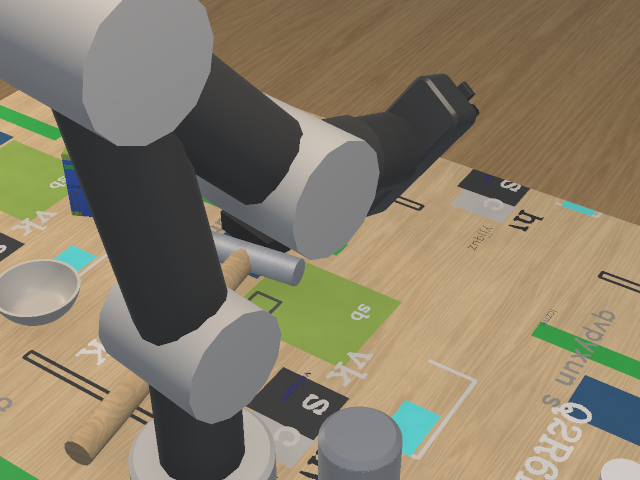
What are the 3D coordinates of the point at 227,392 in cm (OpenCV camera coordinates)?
(-6.0, 9.9, 67.8)

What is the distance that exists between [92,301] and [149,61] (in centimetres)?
48.9

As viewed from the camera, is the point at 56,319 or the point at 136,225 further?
the point at 56,319

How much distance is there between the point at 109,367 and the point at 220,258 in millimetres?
157

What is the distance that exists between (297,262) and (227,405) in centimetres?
28.8

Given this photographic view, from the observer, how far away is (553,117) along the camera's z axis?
254.6cm

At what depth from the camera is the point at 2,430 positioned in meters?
0.831

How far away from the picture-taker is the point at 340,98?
261.6 centimetres

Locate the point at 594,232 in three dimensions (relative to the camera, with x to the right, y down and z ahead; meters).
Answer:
(0.272, -0.007, 1.035)

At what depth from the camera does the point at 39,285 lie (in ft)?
3.143

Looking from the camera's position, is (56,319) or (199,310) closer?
(199,310)

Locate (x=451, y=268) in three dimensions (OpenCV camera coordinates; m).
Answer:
(0.125, 0.027, 0.991)

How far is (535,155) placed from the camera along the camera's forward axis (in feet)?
7.917

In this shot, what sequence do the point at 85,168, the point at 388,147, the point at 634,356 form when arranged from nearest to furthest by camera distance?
the point at 85,168 → the point at 388,147 → the point at 634,356

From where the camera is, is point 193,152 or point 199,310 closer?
point 193,152

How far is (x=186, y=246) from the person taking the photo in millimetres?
605

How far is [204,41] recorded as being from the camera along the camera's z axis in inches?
20.67

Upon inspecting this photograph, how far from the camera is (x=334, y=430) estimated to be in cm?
65.5

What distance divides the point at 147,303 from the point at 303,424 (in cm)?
25.2

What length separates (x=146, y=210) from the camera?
0.573 m

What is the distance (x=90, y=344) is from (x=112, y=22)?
48.5 centimetres

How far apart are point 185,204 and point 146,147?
53 millimetres

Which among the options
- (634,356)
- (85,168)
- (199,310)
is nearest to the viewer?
(85,168)
